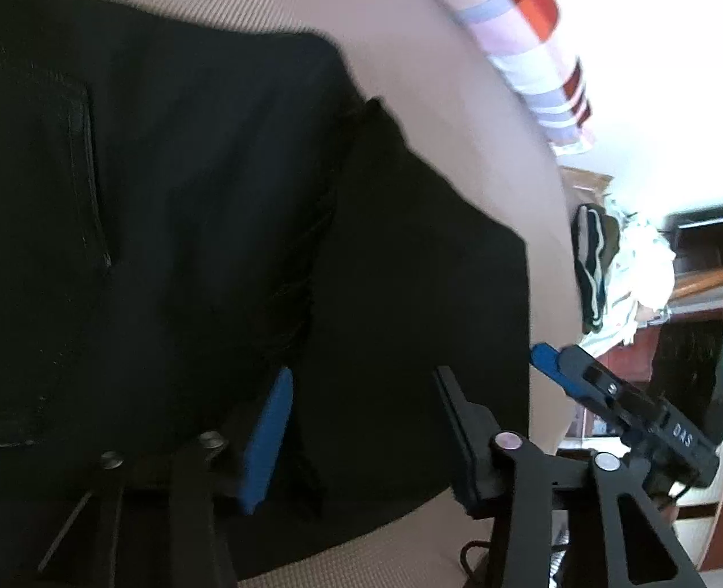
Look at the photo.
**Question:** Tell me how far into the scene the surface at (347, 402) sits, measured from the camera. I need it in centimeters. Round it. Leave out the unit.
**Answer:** 15

